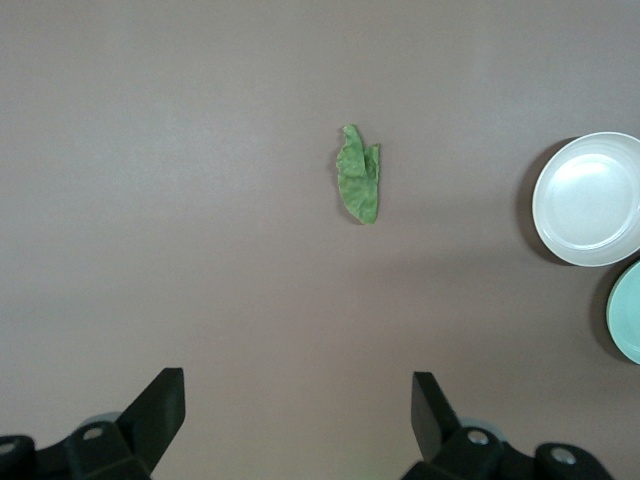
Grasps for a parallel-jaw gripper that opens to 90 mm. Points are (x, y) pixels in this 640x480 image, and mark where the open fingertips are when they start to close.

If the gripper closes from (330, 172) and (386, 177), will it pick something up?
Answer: Yes

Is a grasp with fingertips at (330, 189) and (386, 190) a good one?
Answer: Yes

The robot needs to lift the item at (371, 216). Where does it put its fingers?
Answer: [[331, 176], [386, 173]]

